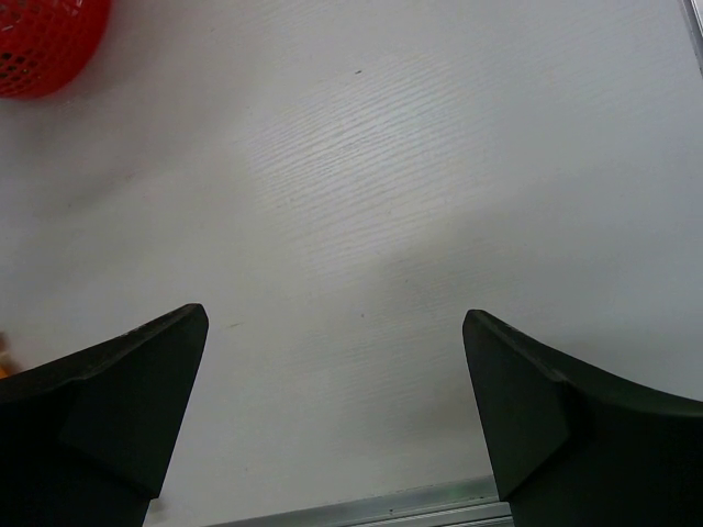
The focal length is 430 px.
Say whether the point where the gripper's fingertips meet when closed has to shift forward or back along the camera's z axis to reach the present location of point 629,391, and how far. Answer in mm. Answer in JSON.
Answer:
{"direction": "back", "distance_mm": 72}

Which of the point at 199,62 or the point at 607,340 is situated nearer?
the point at 607,340

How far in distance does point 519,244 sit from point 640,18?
152 mm

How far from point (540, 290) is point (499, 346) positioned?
19.4 cm

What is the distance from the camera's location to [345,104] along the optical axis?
305 millimetres

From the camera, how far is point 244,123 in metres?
0.324

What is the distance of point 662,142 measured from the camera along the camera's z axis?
261 millimetres

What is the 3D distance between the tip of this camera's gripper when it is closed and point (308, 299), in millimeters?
177

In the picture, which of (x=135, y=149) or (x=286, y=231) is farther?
(x=135, y=149)

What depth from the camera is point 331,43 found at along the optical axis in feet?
0.996

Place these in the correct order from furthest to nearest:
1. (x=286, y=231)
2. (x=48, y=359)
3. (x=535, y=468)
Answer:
(x=48, y=359) → (x=286, y=231) → (x=535, y=468)

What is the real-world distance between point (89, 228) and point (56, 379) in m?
0.336

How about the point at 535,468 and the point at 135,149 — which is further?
the point at 135,149

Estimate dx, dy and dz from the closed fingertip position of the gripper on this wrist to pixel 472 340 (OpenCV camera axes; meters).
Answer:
(0.045, 0.006, -0.013)

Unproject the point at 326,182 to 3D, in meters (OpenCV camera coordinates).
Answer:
(-0.018, -0.063, 0.313)

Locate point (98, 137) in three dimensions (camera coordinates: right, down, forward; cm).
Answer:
(-21.2, -11.1, 35.6)

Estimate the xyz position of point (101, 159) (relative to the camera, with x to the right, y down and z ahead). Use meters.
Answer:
(-0.210, -0.093, 0.357)

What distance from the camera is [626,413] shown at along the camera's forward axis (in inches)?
2.38

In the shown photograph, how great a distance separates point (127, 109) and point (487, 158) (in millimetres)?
285

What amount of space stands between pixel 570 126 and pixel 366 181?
5.38 inches

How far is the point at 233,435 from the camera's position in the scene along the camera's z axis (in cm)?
35.1

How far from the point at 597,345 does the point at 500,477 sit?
0.678 feet

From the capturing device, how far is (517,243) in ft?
0.936

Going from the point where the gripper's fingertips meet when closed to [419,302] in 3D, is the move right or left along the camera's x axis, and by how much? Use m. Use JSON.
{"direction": "right", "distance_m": 0.054}

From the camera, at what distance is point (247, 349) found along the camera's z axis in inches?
13.41

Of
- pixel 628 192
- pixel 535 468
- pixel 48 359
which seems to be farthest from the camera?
pixel 48 359

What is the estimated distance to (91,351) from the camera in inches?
3.89
